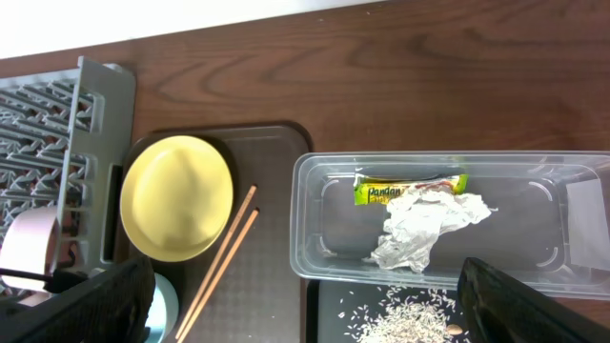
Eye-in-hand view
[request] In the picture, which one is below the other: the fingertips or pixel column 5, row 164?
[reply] the fingertips
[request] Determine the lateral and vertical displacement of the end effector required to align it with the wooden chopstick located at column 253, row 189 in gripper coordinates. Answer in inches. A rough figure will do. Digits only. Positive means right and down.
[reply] [-3, 6]
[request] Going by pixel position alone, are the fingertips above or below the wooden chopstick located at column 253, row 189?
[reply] below
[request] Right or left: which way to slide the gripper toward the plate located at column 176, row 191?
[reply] left
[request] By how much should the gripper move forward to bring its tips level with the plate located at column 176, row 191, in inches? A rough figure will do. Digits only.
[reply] 14
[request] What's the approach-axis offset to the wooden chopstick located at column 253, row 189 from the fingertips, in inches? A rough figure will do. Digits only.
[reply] 13
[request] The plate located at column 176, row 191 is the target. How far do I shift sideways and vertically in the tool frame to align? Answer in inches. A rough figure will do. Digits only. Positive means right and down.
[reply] [-8, 6]
